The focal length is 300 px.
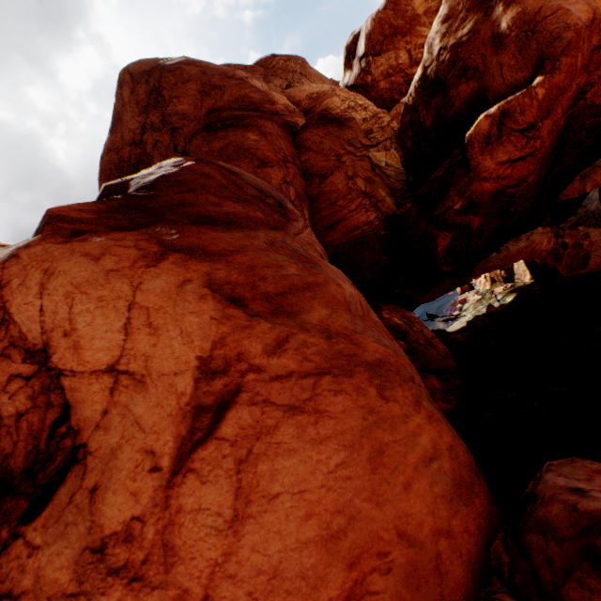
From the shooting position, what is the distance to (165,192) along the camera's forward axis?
10.5 m

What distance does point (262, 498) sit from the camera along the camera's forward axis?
5.62 metres

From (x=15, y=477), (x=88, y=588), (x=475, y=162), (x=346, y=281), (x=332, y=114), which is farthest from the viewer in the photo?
(x=332, y=114)

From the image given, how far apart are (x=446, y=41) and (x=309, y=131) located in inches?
356

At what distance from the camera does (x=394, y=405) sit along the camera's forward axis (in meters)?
7.30

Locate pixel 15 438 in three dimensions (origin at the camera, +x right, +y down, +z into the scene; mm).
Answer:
(-6128, 2958, 6461)

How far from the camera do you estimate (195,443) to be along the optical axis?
599 centimetres

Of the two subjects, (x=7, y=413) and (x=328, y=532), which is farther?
(x=7, y=413)

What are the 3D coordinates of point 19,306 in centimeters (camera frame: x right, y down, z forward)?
(-657, 14, 702)

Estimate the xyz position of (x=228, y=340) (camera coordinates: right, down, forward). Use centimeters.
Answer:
(-166, 92, 696)

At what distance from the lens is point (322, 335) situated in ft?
26.3

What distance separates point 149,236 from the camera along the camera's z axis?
8.35 m

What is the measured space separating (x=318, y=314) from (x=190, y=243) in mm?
4041

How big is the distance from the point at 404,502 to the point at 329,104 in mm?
24828

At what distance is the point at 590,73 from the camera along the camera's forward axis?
1366 centimetres

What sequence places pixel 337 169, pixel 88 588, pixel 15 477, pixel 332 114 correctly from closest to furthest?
pixel 88 588 < pixel 15 477 < pixel 337 169 < pixel 332 114

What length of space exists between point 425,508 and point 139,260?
8844mm

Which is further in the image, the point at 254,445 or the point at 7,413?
the point at 7,413

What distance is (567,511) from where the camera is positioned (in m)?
5.82

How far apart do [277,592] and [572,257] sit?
20.7 metres

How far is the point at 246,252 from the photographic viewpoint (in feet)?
28.1

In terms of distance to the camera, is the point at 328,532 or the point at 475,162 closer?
the point at 328,532

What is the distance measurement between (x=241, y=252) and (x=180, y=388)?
3.97m
